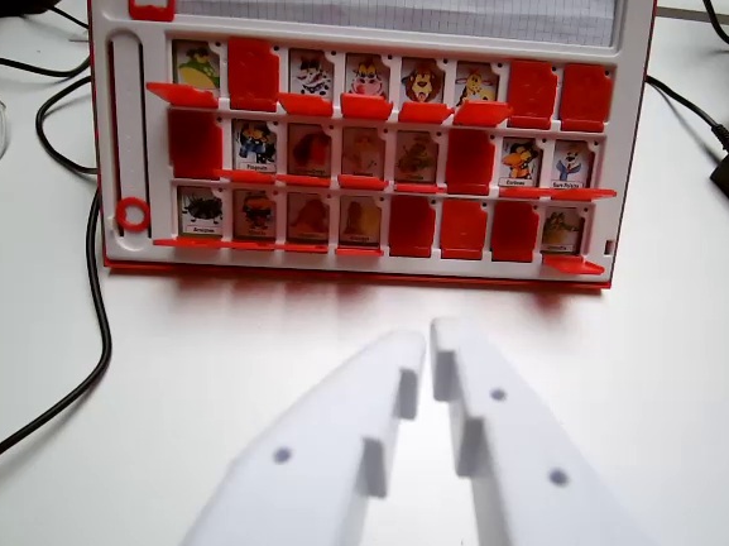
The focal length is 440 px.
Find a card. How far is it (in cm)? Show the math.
Location: (255, 139)
Opposite edges: (254, 121), (254, 169)
Size in pixels = 169 - 121 = 48 px
Actual size ~ 2.6 cm
Distance from the camera = focal length * actual size / size in pixels = 440 * 2.6 / 48 = 23.8 cm
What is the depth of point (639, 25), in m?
0.246
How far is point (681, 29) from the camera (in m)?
0.516
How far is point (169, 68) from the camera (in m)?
0.238
